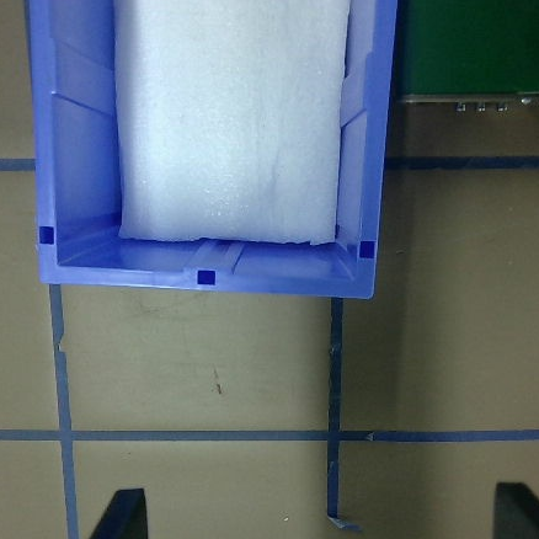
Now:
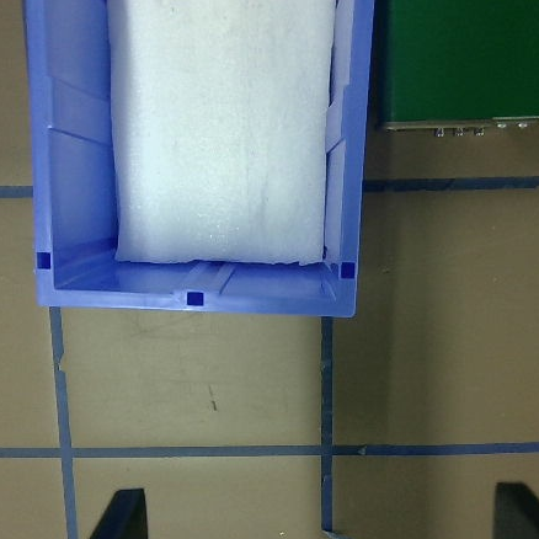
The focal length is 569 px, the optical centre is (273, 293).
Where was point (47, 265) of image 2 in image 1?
[50, 240]
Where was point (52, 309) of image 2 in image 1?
[52, 288]
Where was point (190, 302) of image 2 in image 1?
[200, 280]
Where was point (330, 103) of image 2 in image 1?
[346, 75]
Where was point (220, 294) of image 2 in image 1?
[233, 273]
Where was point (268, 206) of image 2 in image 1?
[279, 182]
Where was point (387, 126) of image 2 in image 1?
[406, 99]
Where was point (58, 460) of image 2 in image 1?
[58, 443]
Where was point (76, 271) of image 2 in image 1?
[80, 247]
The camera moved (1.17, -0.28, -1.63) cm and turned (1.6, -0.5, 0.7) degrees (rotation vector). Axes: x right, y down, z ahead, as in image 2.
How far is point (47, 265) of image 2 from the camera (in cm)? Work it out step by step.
In image 1: (50, 240)
Lens distortion: small
With the camera's turn undone = (50, 240) rotated by (-1.6, 0.5, -0.7) degrees = (56, 259)
Disparity in x = 56 - 47 = 9 px, too small to triangulate
Depth by eye ≈ 35.7 cm
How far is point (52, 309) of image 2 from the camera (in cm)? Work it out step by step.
In image 1: (52, 288)
Lens distortion: small
With the camera's turn undone = (52, 288) rotated by (-1.6, 0.5, -0.7) degrees = (58, 307)
Disparity in x = 58 - 52 = 6 px, too small to triangulate
Depth by eye ≈ 50.5 cm
